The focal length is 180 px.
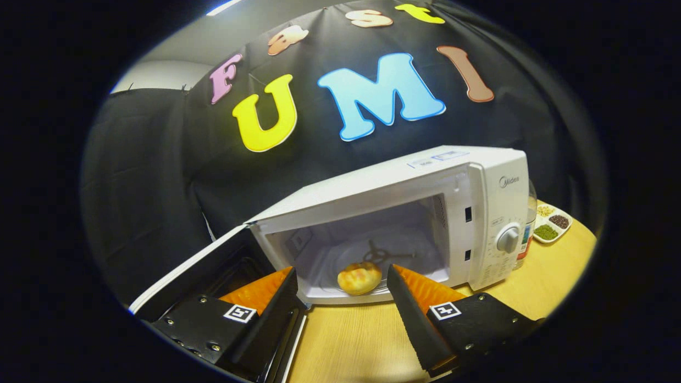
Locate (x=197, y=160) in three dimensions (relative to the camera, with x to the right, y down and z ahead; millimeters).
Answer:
(-756, -200, 715)

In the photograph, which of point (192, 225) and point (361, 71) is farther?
point (192, 225)

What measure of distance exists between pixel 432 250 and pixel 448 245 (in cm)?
10.8

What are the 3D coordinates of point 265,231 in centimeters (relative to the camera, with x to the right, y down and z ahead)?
(-10.0, 6.0, 22.0)

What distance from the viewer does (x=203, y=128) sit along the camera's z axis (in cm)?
69.3

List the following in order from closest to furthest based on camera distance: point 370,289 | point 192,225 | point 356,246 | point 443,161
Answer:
point 443,161
point 370,289
point 356,246
point 192,225

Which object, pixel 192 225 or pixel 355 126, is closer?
pixel 355 126

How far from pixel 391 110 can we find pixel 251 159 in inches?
21.55

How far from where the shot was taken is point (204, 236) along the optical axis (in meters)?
0.732

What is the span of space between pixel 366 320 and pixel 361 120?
57.4 cm

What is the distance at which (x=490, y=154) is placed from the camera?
15.2 centimetres

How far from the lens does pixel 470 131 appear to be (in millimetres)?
418

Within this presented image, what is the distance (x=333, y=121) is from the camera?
1.770ft

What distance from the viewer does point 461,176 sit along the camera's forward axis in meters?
0.154

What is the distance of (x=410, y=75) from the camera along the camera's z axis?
42.2cm

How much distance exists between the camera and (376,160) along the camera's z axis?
1.745ft

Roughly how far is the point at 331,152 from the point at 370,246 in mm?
353

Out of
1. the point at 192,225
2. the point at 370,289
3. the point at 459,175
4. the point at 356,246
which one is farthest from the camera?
the point at 192,225

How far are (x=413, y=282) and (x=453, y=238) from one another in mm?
120

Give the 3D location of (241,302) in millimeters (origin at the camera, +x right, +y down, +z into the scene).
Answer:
(-61, 75, 76)

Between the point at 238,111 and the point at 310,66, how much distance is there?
0.379 meters

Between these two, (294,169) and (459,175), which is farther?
(294,169)

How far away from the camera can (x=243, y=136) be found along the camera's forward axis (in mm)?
640
